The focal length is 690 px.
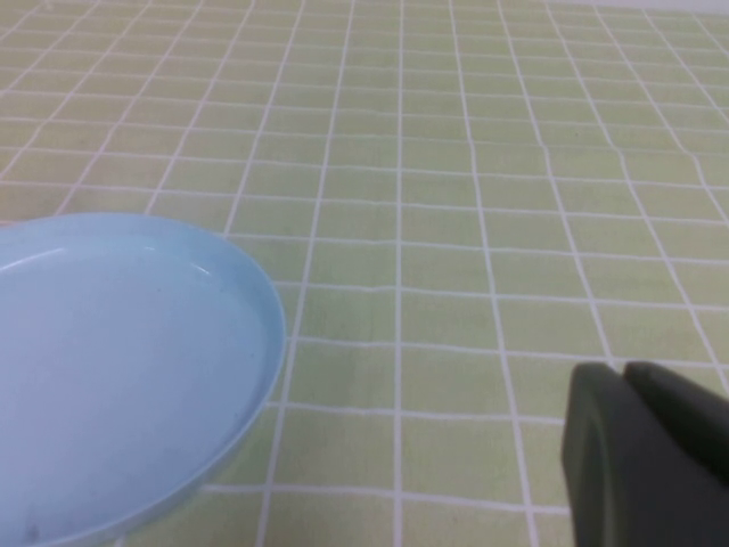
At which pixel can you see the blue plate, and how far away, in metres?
(127, 365), 0.319 metres

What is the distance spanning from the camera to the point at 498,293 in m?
0.375

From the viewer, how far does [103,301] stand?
352mm

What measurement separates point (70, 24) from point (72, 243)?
39.2 cm

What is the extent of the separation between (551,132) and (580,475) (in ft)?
1.484

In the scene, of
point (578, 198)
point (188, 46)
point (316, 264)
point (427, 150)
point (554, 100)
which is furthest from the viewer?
point (188, 46)

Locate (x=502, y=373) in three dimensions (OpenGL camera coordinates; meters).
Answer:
(0.067, -0.040, -0.329)

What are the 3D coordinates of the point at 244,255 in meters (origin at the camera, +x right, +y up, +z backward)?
(-0.061, 0.017, -0.359)

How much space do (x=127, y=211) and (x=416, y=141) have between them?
21.1 centimetres

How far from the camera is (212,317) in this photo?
1.133 feet

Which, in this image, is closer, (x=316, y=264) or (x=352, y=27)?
(x=316, y=264)

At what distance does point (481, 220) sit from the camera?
0.429 metres

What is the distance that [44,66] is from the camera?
586 millimetres

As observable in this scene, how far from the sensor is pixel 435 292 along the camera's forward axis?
0.373m

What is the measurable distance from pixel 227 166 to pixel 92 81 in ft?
0.602

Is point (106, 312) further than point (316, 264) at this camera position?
No

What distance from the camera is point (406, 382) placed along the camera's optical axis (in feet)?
1.056

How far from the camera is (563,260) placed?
1.312ft
